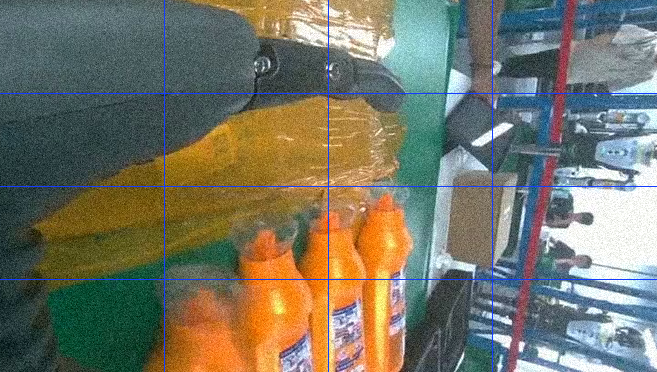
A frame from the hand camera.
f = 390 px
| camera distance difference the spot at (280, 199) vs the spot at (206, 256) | 2.7 inches |
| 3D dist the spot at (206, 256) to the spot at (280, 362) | 4.4 inches |
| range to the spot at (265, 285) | 13.0 inches |
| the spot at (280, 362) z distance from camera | 13.0 inches |
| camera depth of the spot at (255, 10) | 13.8 inches |
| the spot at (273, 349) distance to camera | 12.8 inches |
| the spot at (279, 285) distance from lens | 13.1 inches |
